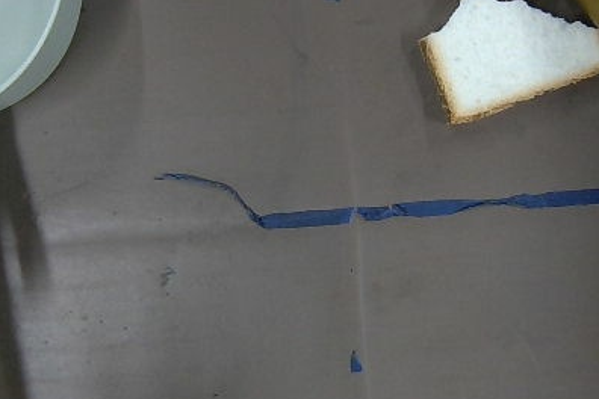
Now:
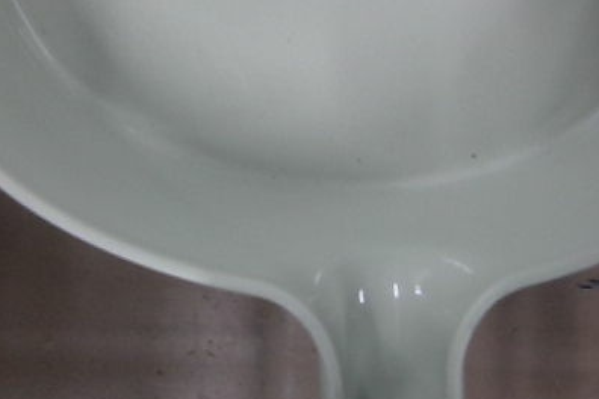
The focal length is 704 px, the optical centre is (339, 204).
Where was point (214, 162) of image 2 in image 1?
out of view
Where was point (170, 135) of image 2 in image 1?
out of view
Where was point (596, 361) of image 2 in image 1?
[176, 230]
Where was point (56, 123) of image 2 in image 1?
out of view
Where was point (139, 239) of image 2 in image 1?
out of view
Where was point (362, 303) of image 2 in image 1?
out of view
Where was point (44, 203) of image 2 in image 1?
out of view
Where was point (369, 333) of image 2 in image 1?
out of view
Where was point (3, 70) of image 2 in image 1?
out of view
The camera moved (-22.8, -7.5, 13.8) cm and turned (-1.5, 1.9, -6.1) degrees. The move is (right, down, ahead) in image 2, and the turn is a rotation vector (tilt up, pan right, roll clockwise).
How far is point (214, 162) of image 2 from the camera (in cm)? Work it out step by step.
In image 1: out of view, so can't triangulate
Estimated depth ≈ 20.8 cm
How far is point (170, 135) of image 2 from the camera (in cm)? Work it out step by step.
In image 1: out of view, so can't triangulate
Estimated depth ≈ 20.7 cm
